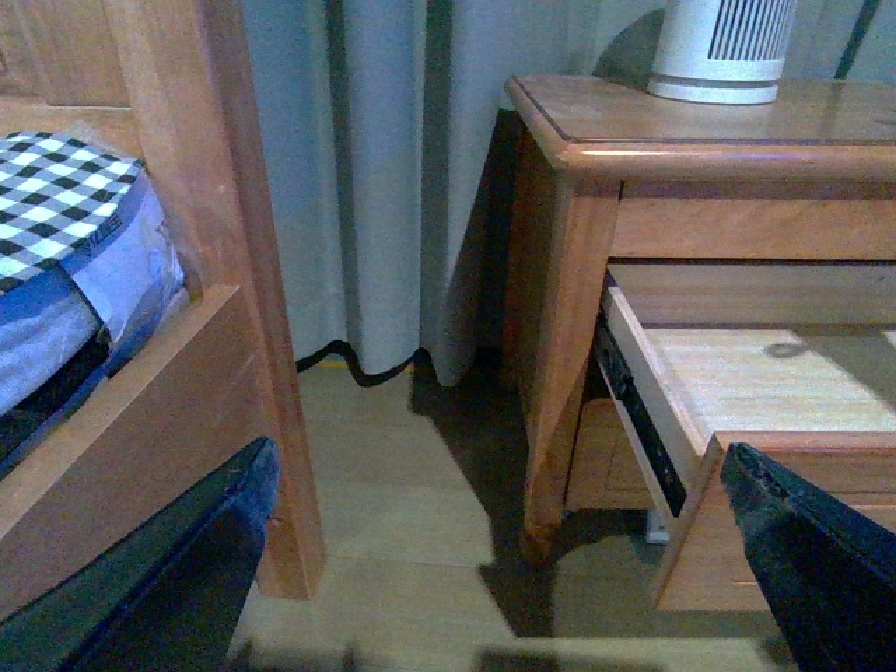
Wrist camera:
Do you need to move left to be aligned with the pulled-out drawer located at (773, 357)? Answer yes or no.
No
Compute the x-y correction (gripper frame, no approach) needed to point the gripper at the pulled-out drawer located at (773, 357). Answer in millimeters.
Right 241 mm, down 152 mm
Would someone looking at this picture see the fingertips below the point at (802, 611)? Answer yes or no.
No
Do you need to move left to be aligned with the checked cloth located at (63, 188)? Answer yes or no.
Yes
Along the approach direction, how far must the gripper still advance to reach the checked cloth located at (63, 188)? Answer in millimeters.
246 mm
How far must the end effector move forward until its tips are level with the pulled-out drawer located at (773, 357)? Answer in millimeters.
285 mm
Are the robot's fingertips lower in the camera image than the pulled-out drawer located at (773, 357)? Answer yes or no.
Yes
